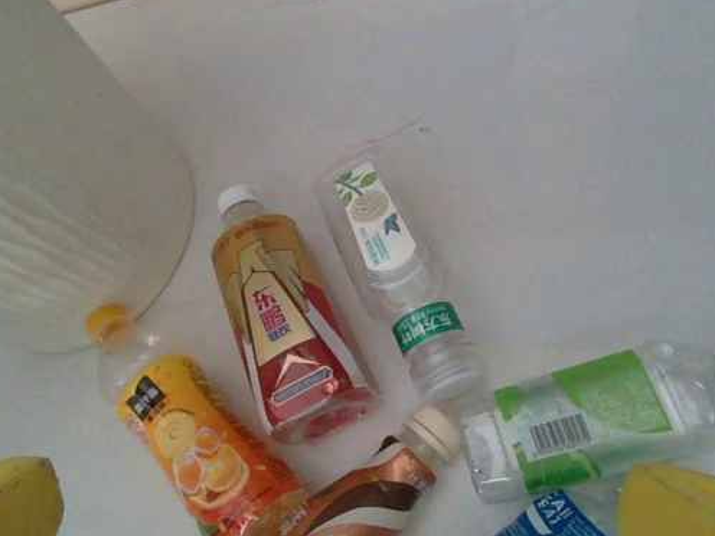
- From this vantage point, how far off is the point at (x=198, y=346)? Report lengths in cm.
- 41.7 cm.
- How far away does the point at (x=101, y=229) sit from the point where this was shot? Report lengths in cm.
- 36.5 cm.
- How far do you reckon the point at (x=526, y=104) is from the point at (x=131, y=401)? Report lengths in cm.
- 33.8 cm.
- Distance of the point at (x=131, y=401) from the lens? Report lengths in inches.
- 13.6 in.
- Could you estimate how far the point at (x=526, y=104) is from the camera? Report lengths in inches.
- 16.3 in.
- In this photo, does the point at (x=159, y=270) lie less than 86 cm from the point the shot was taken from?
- Yep.
